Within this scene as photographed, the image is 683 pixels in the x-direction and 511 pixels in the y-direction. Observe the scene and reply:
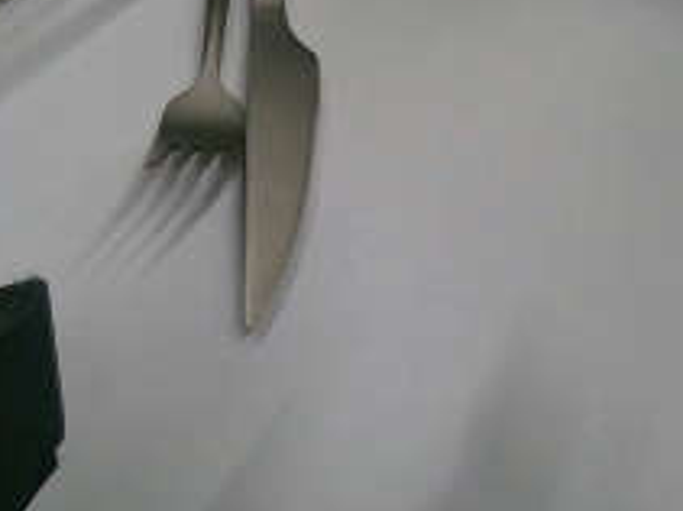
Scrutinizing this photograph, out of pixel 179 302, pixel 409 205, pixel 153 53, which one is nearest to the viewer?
pixel 179 302

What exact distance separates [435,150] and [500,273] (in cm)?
4.4

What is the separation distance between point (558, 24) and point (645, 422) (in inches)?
5.94

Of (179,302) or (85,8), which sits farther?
(85,8)

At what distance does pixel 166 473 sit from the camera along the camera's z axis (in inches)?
5.21

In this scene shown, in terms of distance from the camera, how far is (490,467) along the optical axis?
142mm

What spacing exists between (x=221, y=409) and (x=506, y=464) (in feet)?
0.194

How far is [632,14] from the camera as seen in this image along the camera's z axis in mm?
258

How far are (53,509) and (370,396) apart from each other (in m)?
0.065

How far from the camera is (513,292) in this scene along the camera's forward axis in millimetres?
170

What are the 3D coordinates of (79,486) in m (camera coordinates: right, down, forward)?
(-0.049, 0.043, 0.129)

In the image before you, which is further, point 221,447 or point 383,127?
point 383,127

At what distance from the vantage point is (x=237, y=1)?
0.748 ft

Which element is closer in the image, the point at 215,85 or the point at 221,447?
the point at 221,447

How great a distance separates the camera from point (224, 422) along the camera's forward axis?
0.140 metres

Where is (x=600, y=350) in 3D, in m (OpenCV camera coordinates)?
(0.060, 0.022, 0.163)

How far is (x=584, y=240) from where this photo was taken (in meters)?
0.184

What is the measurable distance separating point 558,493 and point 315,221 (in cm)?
8.3

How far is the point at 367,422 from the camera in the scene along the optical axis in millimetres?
144

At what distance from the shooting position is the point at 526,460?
144mm

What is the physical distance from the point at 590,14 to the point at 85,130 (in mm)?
180

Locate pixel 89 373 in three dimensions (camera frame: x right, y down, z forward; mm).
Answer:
(-52, 24, 143)

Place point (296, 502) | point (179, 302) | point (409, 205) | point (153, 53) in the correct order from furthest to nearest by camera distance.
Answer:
point (153, 53)
point (409, 205)
point (179, 302)
point (296, 502)
